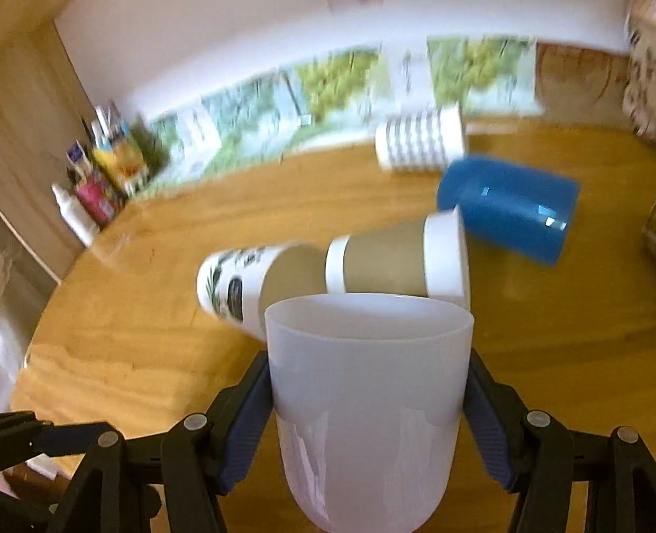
The spot at (125,260) has a depth from the camera of 39 centimeters.
Looking through the camera, the spot at (485,507) is about 12 centimeters away.
The estimated distance from the spot at (279,338) to the spot at (420,173) is 27 centimeters.
The camera is separated from the spot at (571,50) by 28 centimeters.
Depth comparison of the spot at (242,226) and the spot at (281,341): the farther is the spot at (242,226).
